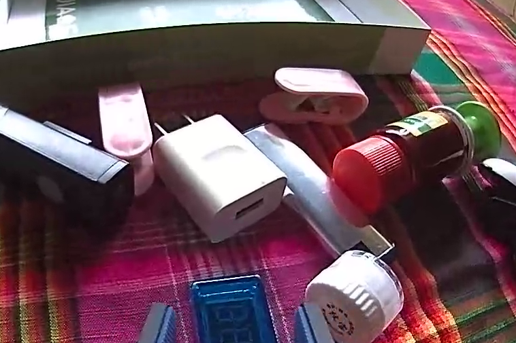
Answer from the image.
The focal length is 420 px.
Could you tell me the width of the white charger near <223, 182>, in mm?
Something like 44 mm.
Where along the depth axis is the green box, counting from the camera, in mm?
Depth: 238 mm.
